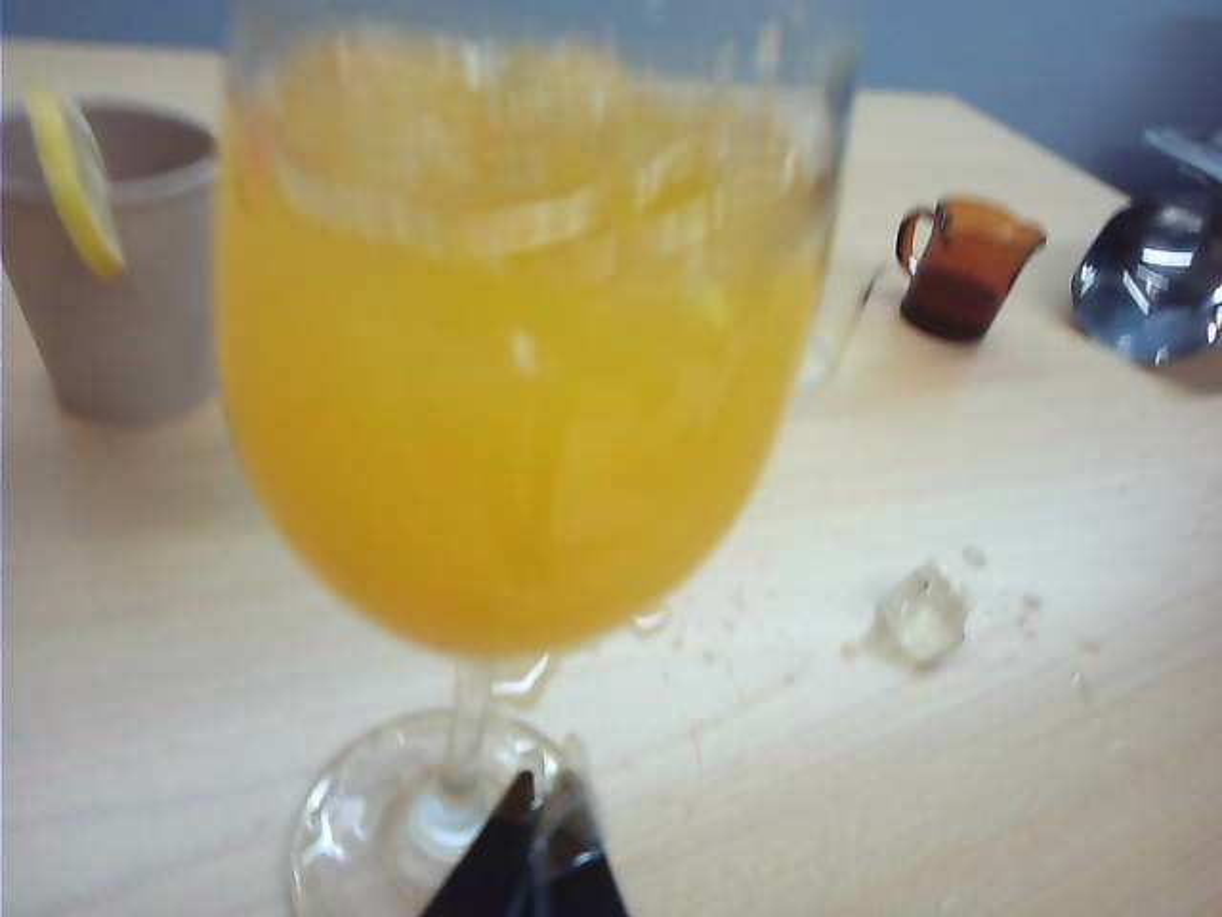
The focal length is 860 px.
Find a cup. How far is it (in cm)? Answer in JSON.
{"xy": [978, 249], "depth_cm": 45.1}
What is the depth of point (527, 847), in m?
0.087
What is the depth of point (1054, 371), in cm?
47.5
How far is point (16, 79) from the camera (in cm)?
51.3
